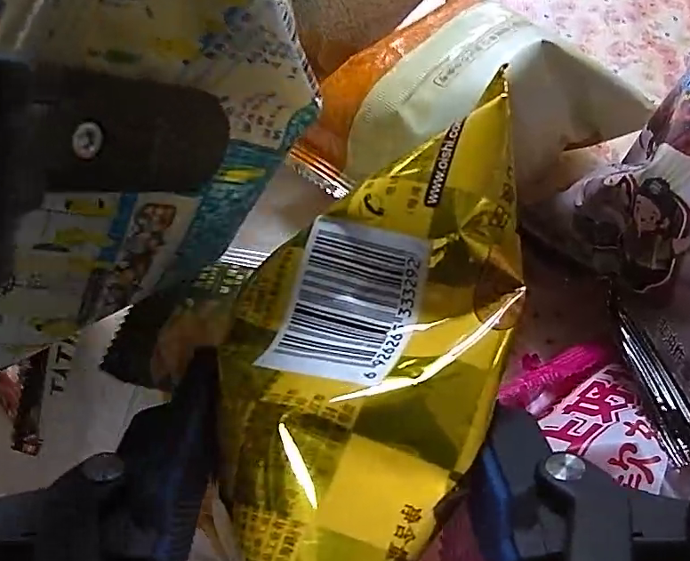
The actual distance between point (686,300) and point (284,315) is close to 10.8 cm.
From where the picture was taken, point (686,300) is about 12.9 cm away.
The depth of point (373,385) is 9.4 cm.
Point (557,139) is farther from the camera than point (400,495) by 8.4 cm.
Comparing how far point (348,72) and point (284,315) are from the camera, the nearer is point (284,315).
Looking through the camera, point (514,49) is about 16.0 cm away.
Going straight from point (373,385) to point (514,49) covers 12.4 cm.
